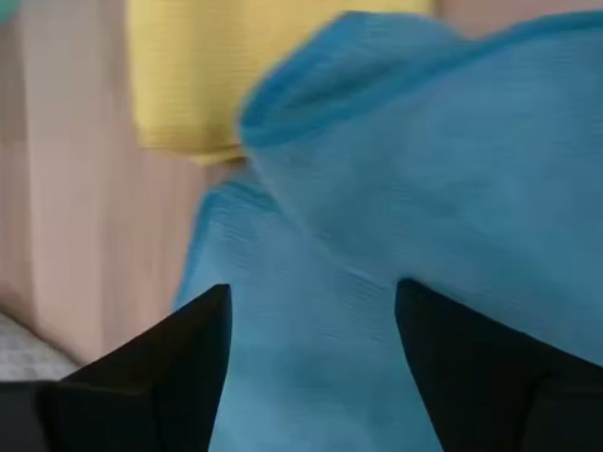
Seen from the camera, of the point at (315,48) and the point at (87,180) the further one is the point at (87,180).
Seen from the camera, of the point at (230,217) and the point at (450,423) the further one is the point at (230,217).
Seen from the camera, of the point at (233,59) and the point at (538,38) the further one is the point at (233,59).
